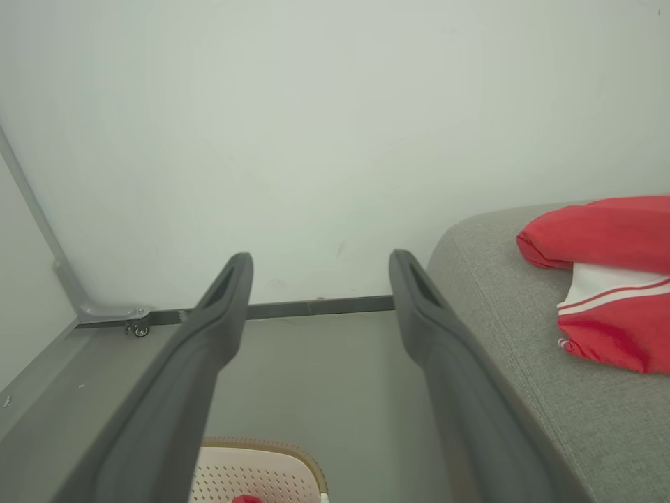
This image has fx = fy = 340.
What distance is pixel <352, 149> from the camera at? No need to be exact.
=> 74 cm
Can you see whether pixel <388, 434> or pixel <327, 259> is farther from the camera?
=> pixel <327, 259>
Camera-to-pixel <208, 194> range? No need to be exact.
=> 80 cm
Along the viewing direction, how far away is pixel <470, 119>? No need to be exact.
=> 70 cm
